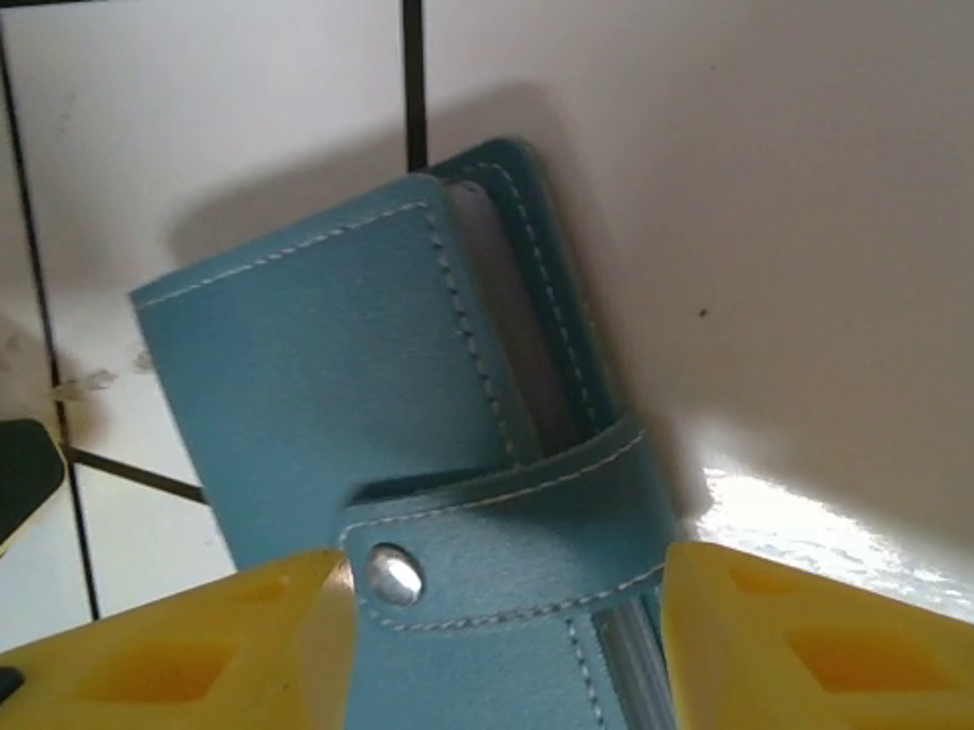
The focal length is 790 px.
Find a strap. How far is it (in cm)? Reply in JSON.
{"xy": [563, 535], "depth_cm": 10.0}
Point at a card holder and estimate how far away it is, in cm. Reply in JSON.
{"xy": [392, 391], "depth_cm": 10.8}
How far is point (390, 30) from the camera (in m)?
0.116
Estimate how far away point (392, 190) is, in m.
0.101
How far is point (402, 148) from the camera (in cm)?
12.0
